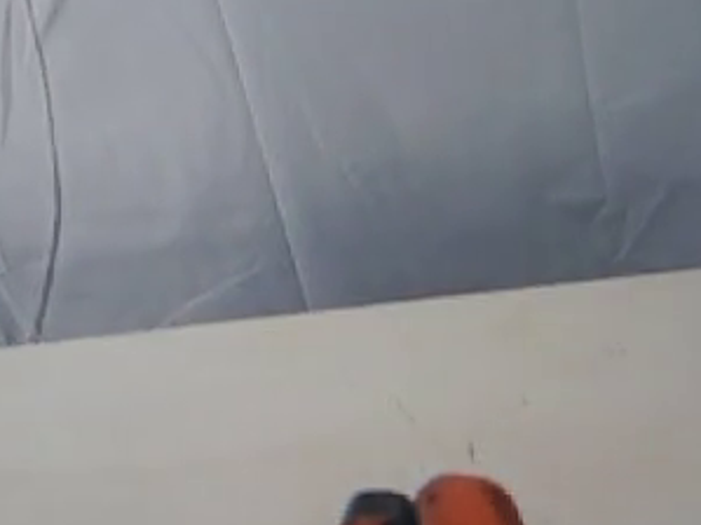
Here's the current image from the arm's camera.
Ranking the point at (650, 132) and the point at (233, 495) by distance from the camera, which comes out farther? Use a full sentence. Of the pair the point at (650, 132) and the point at (233, 495), the one farther out is the point at (650, 132).
At what distance from the camera does the point at (420, 458) appear, in cm? A rough figure will do. Use a full sentence. The camera's distance to the point at (420, 458) comes out to 60 centimetres.
Tell me the distance between the camera and the point at (535, 176). I need it in cm. A rough figure will do. Use a full sentence. The point at (535, 176) has a depth from the camera of 83 centimetres.
